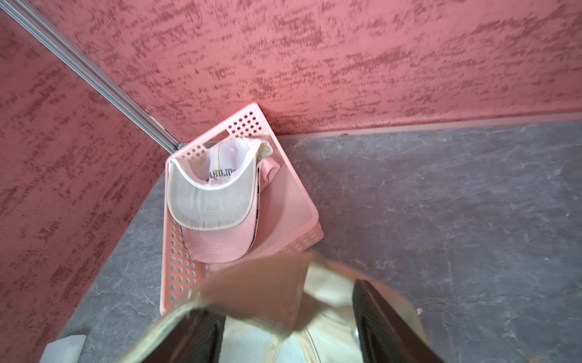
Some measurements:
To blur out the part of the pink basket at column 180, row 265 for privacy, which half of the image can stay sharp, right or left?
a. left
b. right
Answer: b
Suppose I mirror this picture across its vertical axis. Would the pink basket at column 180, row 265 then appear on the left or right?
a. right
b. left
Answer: a
